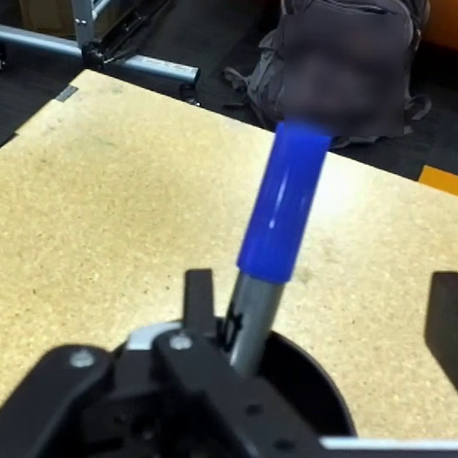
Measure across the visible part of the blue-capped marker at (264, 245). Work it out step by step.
Physical size ≈ 1.6 cm
Opposite edges: (243, 239), (297, 256)
Size in pixels = √((297 − 243)² + (256 − 239)²) = 57 px
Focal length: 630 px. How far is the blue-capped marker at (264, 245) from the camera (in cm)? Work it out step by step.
Distance from the camera = focal length × physical size / size in pixels = 630 × 1.6 / 57 = 17.7 cm
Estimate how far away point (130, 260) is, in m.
0.352
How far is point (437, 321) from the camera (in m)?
0.161
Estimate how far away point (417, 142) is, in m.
1.562
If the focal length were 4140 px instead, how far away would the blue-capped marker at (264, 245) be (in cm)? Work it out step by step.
Distance from the camera = focal length × physical size / size in pixels = 4140 × 1.6 / 57 = 116.2 cm
